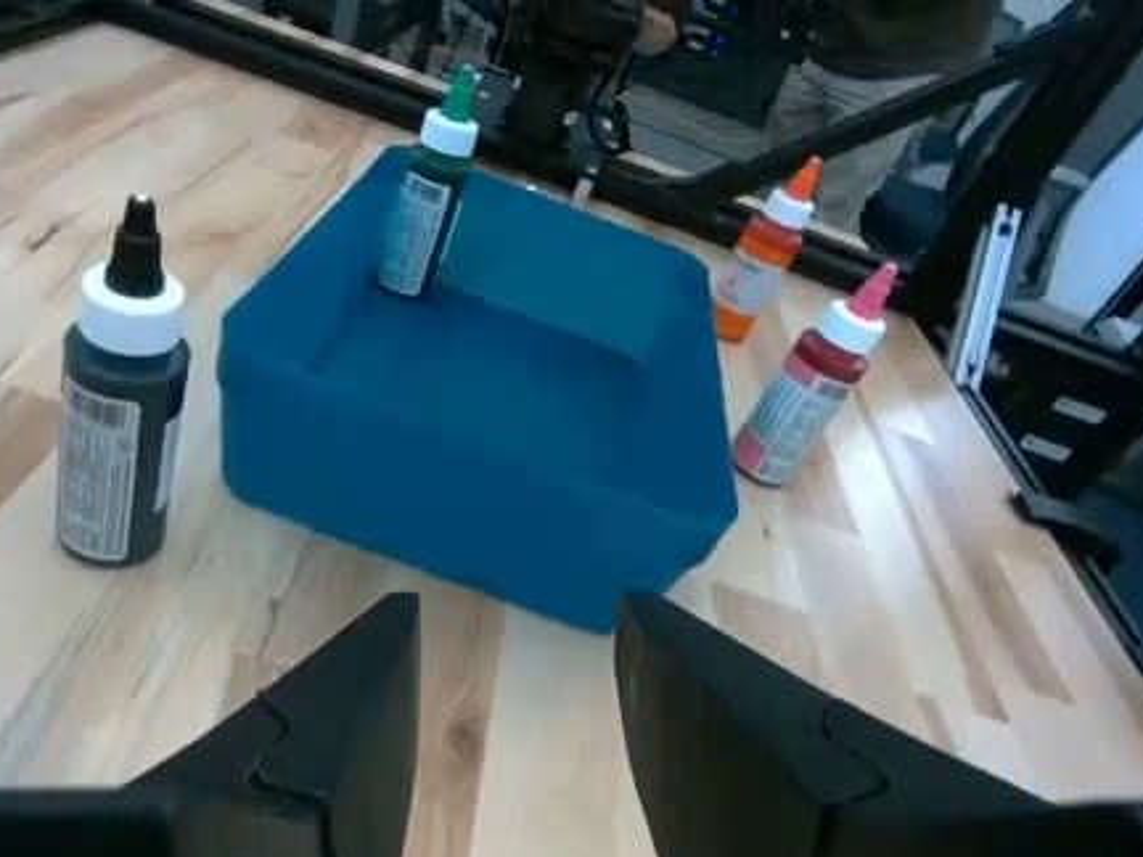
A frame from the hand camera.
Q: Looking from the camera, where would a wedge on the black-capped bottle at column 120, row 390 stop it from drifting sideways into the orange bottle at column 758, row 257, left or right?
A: right
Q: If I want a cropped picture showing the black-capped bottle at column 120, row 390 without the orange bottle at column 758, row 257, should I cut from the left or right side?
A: right
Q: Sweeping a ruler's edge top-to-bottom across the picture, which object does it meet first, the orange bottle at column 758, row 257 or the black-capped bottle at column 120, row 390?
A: the orange bottle
